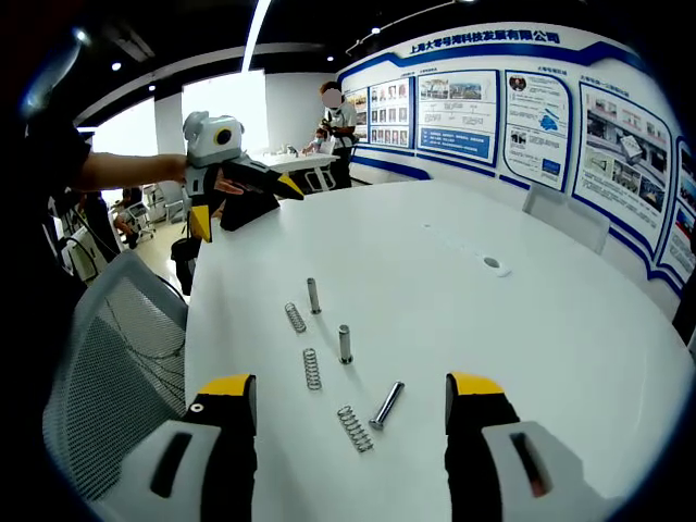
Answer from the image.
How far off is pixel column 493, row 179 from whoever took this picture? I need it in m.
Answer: around 1.863 meters
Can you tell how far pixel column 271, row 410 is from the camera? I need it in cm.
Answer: around 20.4 centimeters
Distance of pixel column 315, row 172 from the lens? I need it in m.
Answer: around 2.215 meters
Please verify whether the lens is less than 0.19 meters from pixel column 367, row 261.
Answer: no
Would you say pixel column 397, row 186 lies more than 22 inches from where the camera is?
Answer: yes
